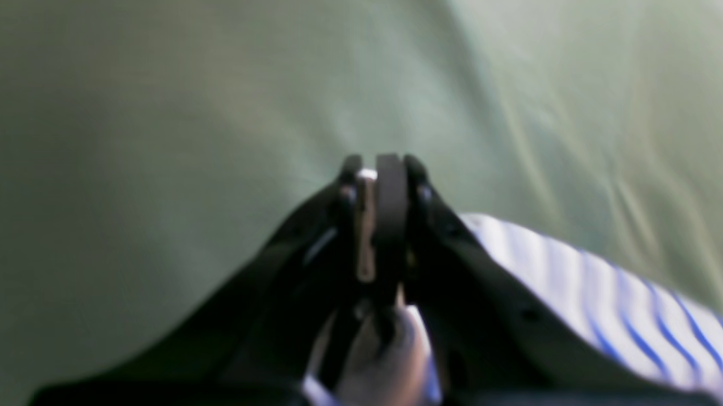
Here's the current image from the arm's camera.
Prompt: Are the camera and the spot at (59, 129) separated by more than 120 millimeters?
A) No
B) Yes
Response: B

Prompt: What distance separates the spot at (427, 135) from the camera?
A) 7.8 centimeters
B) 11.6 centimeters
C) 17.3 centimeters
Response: C

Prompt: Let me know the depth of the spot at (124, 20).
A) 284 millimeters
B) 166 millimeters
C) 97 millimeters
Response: B

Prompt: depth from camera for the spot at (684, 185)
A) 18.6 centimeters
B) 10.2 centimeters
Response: A

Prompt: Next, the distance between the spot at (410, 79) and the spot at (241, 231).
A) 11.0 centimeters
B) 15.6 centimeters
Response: A

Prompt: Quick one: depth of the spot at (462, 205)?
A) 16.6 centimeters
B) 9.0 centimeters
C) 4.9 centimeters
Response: A

